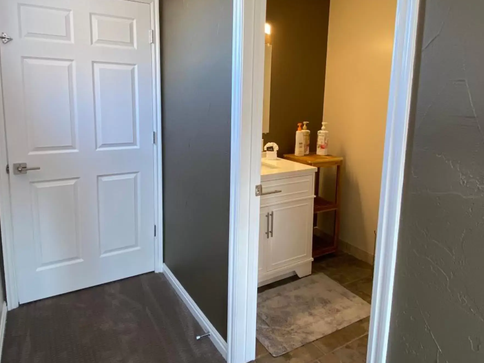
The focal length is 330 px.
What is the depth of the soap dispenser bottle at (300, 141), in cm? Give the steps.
Endpoints: (301, 122), (299, 156)
Real span ~ 29.7 cm
Span in the image = sqrt((301 - 299)**2 + (156 - 122)**2) = 34 px
Depth = focal length * real span / span in the image = 330 * 29.7 / 34 = 288.3 cm
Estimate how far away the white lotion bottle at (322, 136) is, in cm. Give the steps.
Endpoints: (323, 122), (321, 155)
Real span ~ 29.2 cm
Span in the image = sqrt((323 - 321)**2 + (155 - 122)**2) = 33 px
Depth = focal length * real span / span in the image = 330 * 29.2 / 33 = 292.0 cm
